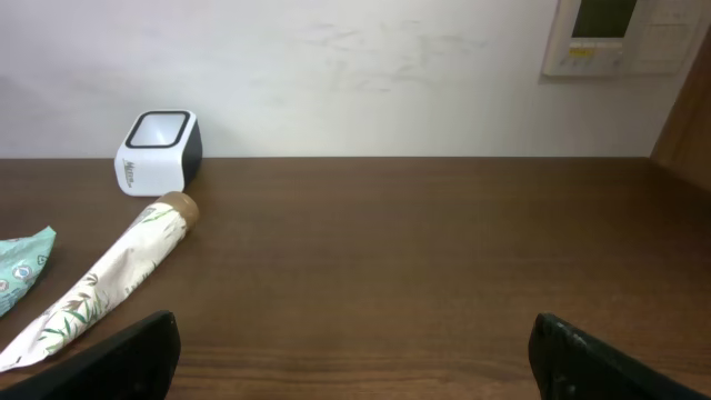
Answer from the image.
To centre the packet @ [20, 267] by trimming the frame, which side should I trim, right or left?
right
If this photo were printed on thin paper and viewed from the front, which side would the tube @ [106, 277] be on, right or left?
left
